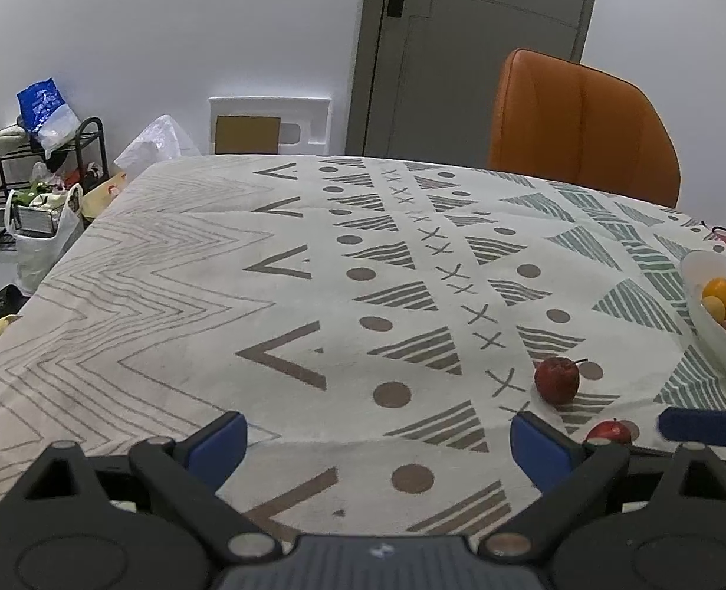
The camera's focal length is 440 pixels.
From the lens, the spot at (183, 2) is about 48.2 inches away.
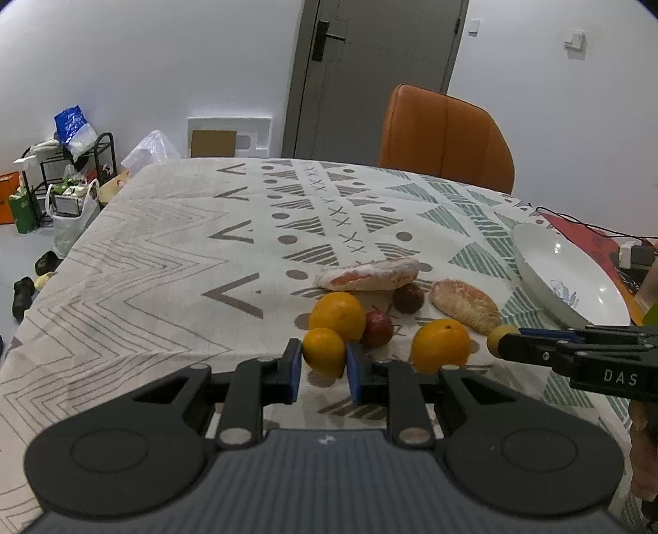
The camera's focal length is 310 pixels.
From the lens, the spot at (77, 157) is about 44.8 inches away.
